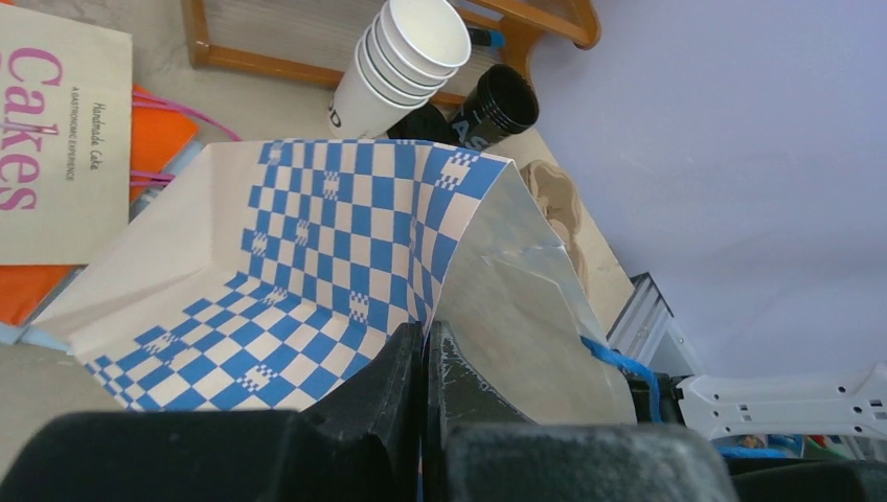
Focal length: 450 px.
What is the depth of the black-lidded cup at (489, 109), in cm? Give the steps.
Actual size ≈ 7.4 cm
Opposite edges: (472, 92), (514, 134)
Size in the image = √((514 - 472)² + (134 - 92)²) = 59 px
Depth = focal length · actual size / size in the image = 450 · 7.4 / 59 = 56.4 cm
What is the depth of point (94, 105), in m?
0.357
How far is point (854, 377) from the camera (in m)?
0.406
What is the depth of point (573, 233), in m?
0.633
